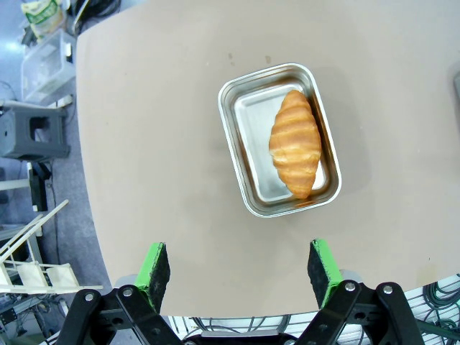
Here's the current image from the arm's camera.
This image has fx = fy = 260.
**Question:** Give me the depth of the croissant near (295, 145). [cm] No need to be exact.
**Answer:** 32 centimetres or so.

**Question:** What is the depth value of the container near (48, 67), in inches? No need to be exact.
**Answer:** Roughly 59 inches.

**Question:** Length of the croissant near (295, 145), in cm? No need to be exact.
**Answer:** 15 centimetres, roughly.

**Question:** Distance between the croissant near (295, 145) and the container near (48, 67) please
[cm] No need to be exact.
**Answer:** Straight line: 201 centimetres.

